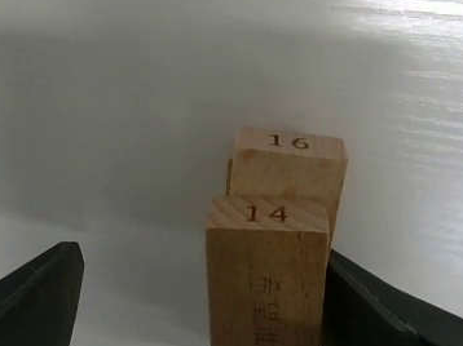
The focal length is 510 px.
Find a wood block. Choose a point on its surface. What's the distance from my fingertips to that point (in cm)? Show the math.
Where the fingertips would meet: at (191, 259), depth ≈ 14.9 cm
Wood block: at (267, 244), depth ≈ 10.2 cm
Ahead = object depth - fingertip depth = 10.2 - 14.9 = -4.7 cm
Right of the fingertips ≈ 1.6 cm
Down from the fingertips ≈ -1.0 cm
Straight-line distance = √(ahead² + right² + down²) = √((-4.7)² + 1.6² + (-1.0)²) = 5.1 cm
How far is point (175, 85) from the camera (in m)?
0.135
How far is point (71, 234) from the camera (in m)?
0.159
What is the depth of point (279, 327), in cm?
11.1
